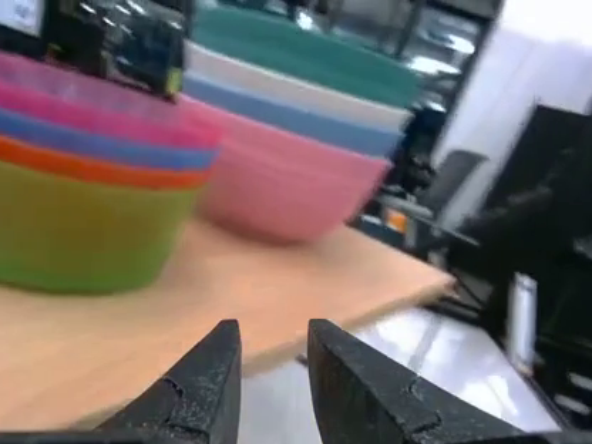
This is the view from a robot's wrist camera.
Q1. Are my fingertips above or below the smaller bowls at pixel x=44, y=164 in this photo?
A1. below

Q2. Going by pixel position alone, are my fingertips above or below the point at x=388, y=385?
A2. above

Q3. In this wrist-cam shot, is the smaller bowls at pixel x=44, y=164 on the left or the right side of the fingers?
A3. left

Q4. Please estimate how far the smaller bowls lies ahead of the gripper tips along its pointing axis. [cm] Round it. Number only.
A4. 4

